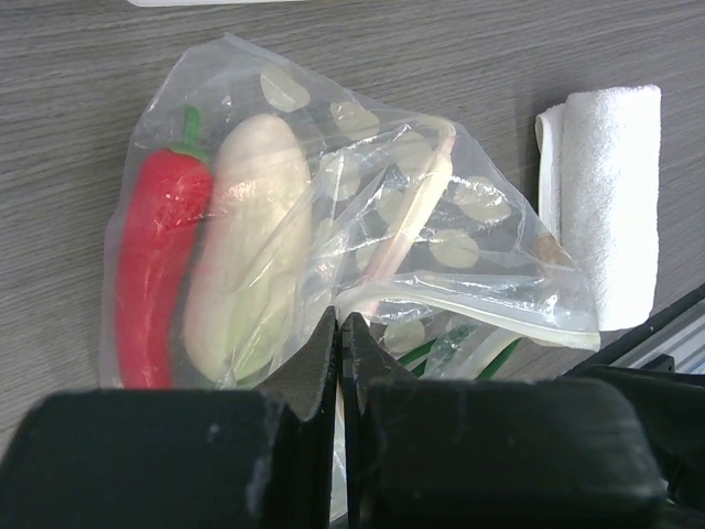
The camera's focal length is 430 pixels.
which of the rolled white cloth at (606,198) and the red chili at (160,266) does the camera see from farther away The rolled white cloth.
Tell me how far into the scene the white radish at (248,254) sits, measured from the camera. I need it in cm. Roughly 20.3 cm.
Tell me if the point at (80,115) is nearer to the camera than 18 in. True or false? True.
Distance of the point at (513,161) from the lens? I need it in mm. Roughly 328 mm.
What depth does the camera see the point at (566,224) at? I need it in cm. Roughly 32.4 cm.
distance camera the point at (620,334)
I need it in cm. Roughly 44.2 cm.
